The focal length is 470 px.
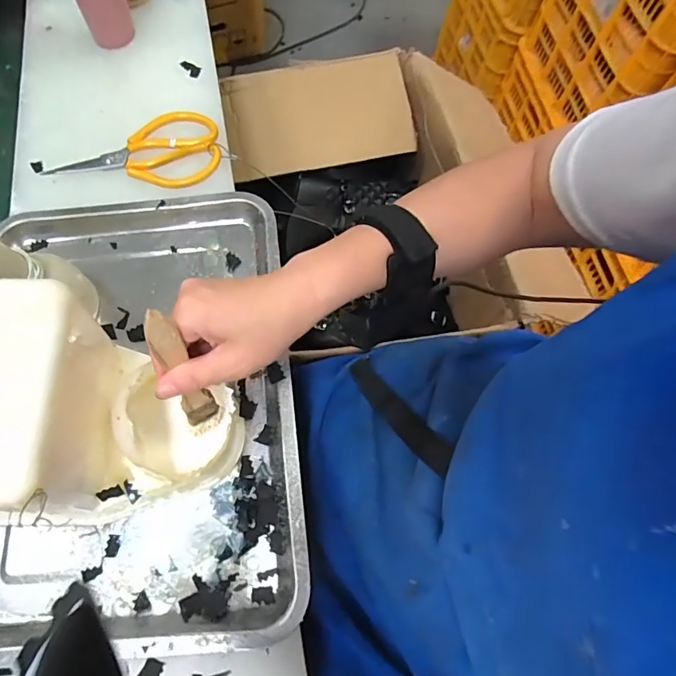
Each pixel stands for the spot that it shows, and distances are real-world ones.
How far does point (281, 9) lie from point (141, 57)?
1.632 m

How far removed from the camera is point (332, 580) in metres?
0.436

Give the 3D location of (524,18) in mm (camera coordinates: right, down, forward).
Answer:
(448, -797, 1248)

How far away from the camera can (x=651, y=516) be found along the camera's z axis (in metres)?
0.176

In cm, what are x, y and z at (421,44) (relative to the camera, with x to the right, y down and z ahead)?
(33.9, -128.8, 212.1)

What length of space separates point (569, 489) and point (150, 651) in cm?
29.5

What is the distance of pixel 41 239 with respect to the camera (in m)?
0.440

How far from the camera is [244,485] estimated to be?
379 millimetres

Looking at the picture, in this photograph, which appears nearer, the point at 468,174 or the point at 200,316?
the point at 200,316

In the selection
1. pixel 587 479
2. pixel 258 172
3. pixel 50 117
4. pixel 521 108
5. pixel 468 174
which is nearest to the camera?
pixel 587 479

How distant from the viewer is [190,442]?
1.132 feet

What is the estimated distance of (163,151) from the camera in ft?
1.609

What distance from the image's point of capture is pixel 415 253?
0.308 meters

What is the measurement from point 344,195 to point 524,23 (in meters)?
0.850

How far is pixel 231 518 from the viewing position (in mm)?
365

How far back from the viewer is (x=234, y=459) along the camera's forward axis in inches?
14.81

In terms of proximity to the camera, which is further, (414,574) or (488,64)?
(488,64)

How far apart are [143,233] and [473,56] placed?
1.372 meters

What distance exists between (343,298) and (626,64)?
3.258ft

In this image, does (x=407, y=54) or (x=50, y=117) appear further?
(x=407, y=54)

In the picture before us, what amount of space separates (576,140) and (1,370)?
34.7 centimetres

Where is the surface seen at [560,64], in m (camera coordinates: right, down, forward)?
(0.483, -0.616, 1.139)

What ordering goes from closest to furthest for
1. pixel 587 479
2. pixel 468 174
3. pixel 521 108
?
pixel 587 479 < pixel 468 174 < pixel 521 108
